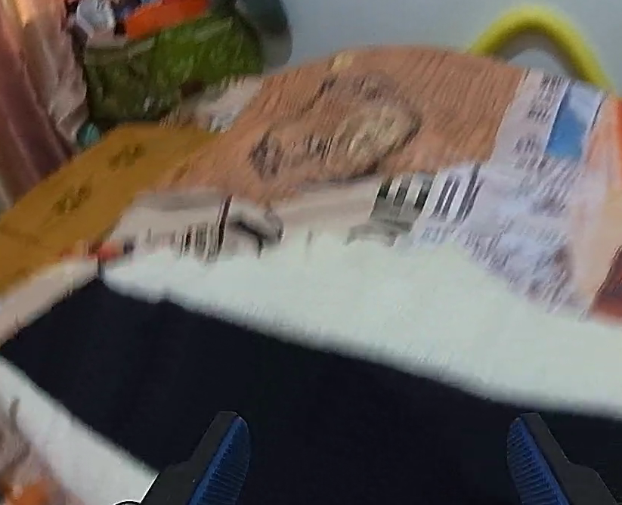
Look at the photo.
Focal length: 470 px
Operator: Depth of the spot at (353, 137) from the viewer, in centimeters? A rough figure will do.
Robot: 59cm
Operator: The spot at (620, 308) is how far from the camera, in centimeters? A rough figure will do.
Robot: 23cm
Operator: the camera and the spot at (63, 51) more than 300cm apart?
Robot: Nope
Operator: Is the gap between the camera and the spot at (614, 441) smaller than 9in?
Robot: Yep
